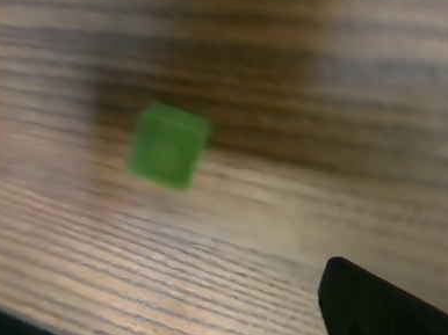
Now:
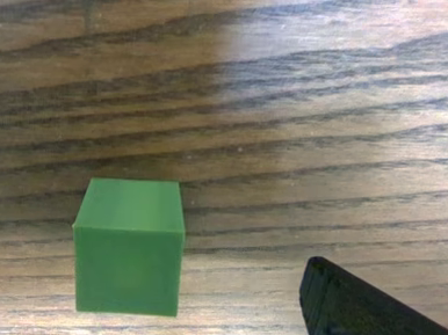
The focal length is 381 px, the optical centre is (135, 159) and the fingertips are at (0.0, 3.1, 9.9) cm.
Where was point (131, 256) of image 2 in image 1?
[167, 140]
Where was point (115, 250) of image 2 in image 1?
[158, 134]
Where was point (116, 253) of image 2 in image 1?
[159, 135]
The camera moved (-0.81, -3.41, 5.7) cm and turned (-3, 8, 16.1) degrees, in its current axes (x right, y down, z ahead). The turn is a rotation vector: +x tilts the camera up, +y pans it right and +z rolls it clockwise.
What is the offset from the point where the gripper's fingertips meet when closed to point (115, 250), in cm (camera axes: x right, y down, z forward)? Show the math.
In image 1: (158, 134)
Lens distortion: small
Corrected for the turn = (158, 134) rotated by (3, -8, -16.1) degrees = (95, 116)
Parallax in y = 116 - 250 = -134 px
Pixels from centre = 116 - 159 = -43 px
Depth = (focal length * move down - pixels from centre * move ahead) / parallax = (381 * (-3.41) - (-43) * 5.7) / (-134) = (-1299.21 - (-245.1)) / (-134) = -1054.11 / (-134) = 7.9 cm
Right of the camera = (x - centre x) * depth / focal length = (115 - 135) * 7.9 / 381 = -0.4 cm
Down from the camera = (y - centre y) * depth / focal length = (250 - 159) * 7.9 / 381 = 1.9 cm
From the fingertips = (right, down, depth) - fingertips = (-0.4, 1.9, 7.9) - (0.0, 3.1, 9.9) = (-0.4, -1.2, -2.0) cm
Is that point where the fingertips would close? no
